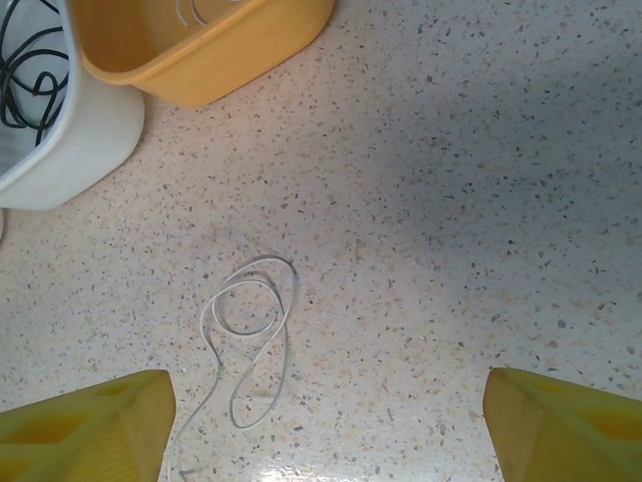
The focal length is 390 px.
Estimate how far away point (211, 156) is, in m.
0.267
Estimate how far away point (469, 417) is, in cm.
19.2
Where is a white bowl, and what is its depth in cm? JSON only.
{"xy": [94, 135], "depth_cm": 24.7}
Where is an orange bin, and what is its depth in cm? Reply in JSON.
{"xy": [152, 45], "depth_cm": 28.7}
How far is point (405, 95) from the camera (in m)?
0.222
